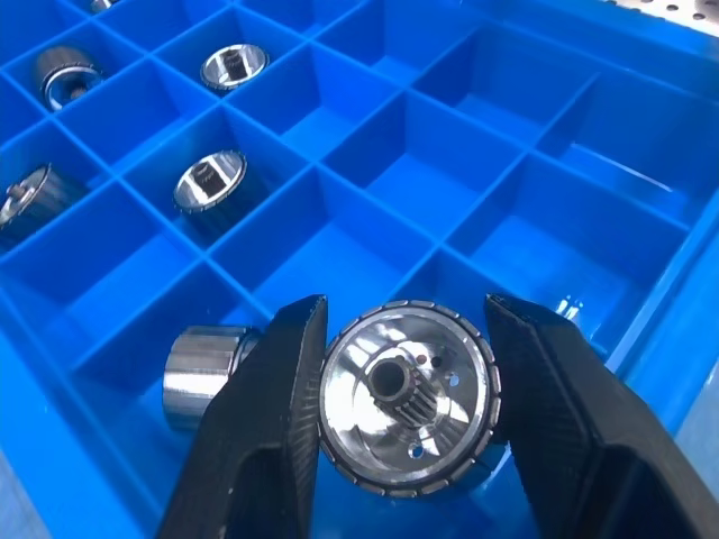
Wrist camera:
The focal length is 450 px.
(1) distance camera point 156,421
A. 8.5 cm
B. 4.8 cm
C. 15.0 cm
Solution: C
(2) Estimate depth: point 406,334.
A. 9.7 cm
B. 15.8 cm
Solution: A
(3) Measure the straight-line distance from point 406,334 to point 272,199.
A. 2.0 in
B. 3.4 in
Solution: B
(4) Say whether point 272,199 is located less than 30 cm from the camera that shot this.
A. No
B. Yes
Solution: B
